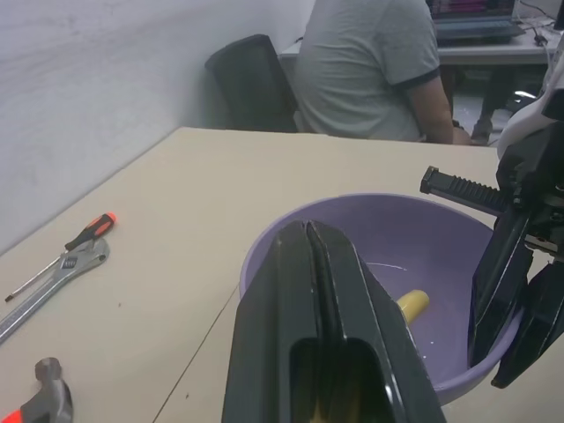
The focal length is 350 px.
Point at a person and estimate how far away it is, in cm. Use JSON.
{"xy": [370, 65], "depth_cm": 83.1}
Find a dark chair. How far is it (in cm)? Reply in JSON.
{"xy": [251, 83], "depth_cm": 92.1}
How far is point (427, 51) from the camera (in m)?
0.786
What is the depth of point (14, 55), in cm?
48.2
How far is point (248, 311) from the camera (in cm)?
6.7
